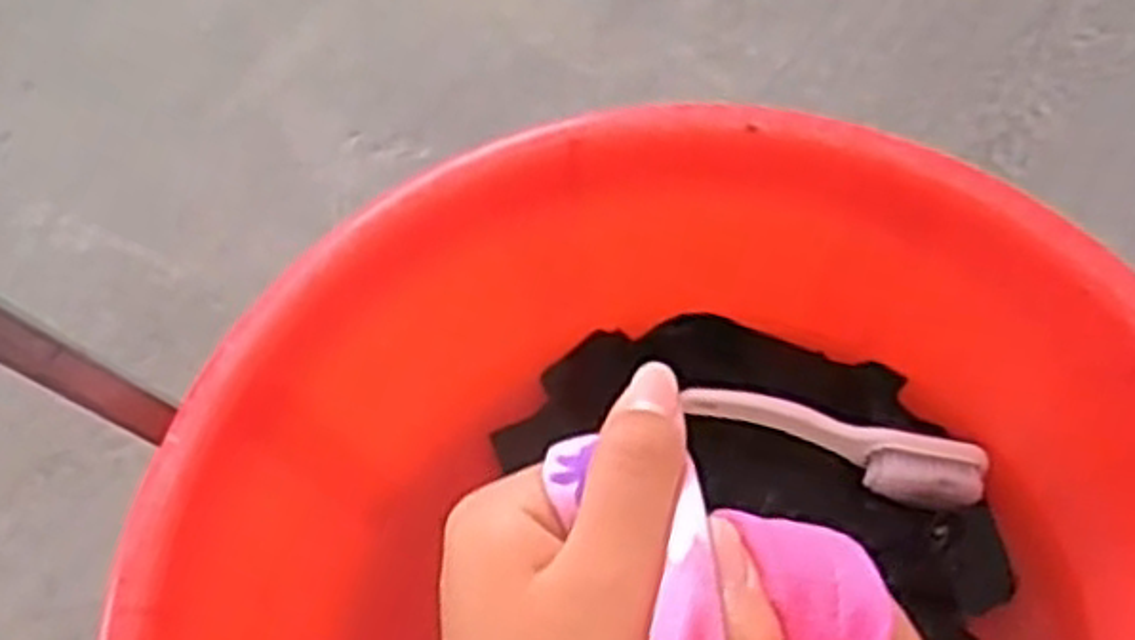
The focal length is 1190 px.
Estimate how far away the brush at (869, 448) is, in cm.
72.4
